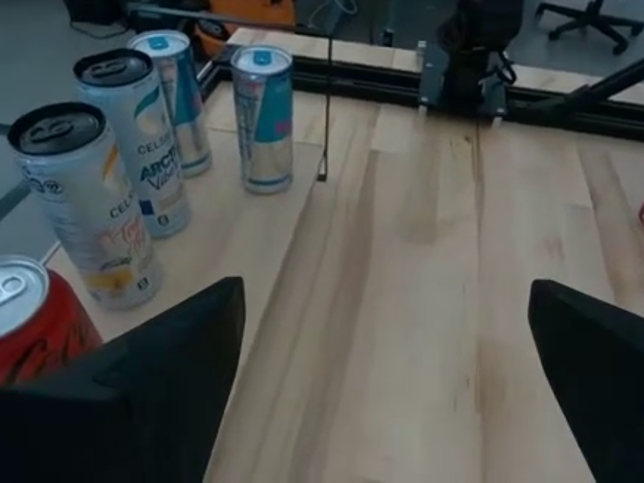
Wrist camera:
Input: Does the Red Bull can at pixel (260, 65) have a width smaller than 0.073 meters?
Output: Yep
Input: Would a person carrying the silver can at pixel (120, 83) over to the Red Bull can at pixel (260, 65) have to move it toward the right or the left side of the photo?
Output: Right
